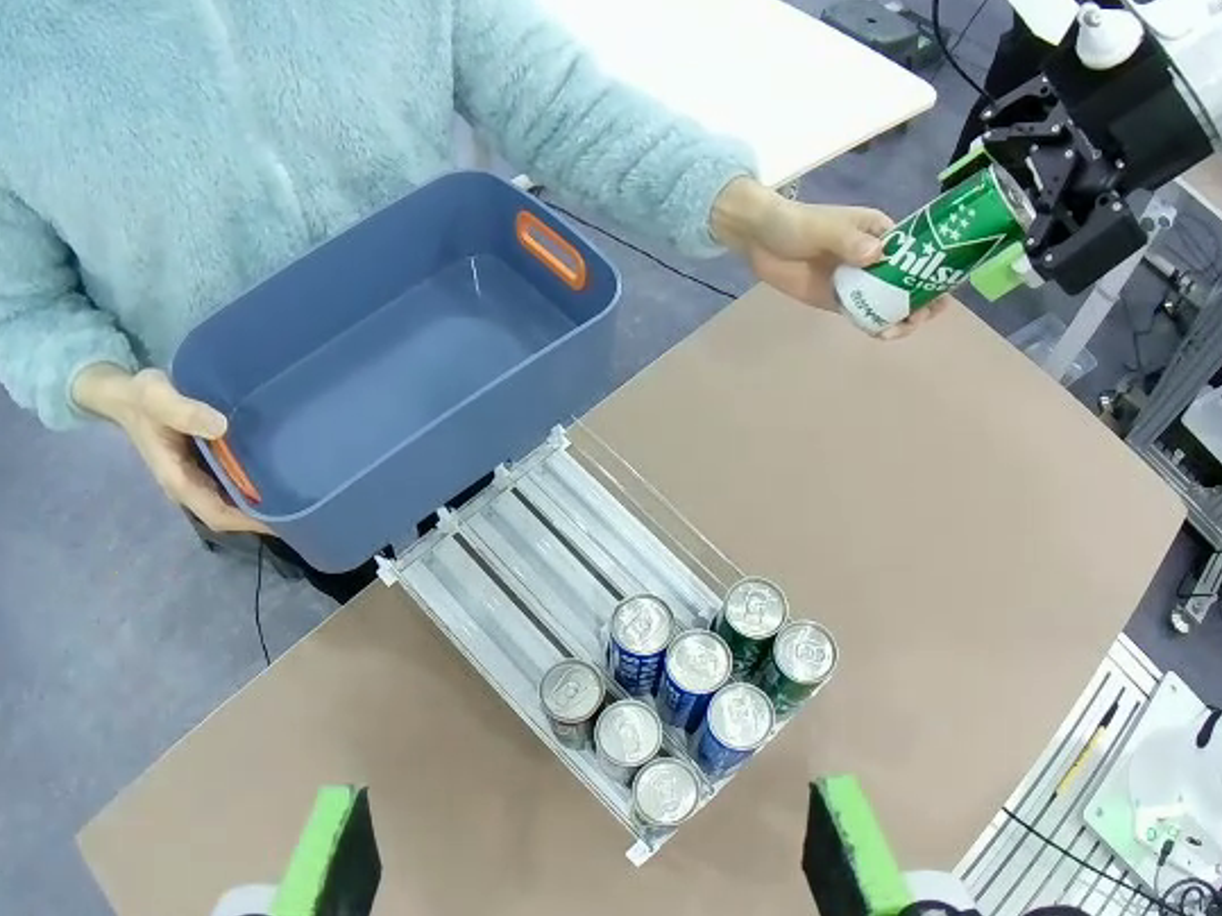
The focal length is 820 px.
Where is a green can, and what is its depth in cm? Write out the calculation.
Position in the image: (799, 669)
Endpoints: (774, 644), (819, 689)
Size in the image = √((819 − 774)² + (689 − 644)²) = 64 px
Actual size ≈ 5.0 cm
Depth = focal length × actual size ÷ size in the image = 820 × 5.0 ÷ 64 = 64.1 cm
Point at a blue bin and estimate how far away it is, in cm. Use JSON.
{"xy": [400, 363], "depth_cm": 63.5}
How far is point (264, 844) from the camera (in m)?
0.684
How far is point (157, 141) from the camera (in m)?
0.488
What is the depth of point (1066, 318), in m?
2.107
